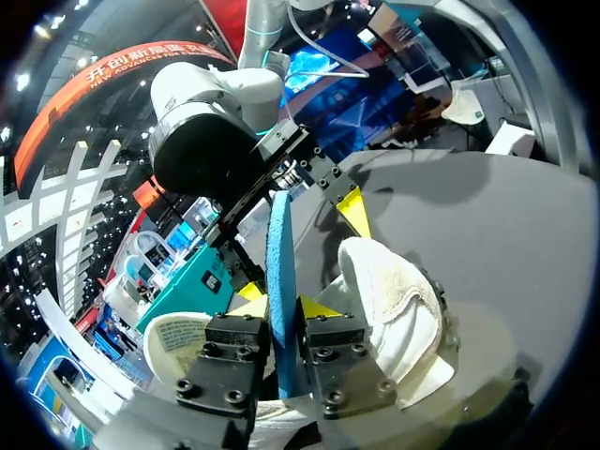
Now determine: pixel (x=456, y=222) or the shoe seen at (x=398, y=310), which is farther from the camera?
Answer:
pixel (x=456, y=222)
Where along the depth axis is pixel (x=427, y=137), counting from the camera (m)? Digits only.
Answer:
2.170
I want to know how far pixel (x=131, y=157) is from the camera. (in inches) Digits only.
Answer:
172.5
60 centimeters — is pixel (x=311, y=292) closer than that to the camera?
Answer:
Yes
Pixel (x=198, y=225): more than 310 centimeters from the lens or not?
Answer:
Yes
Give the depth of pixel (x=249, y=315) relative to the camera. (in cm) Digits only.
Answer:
8.3
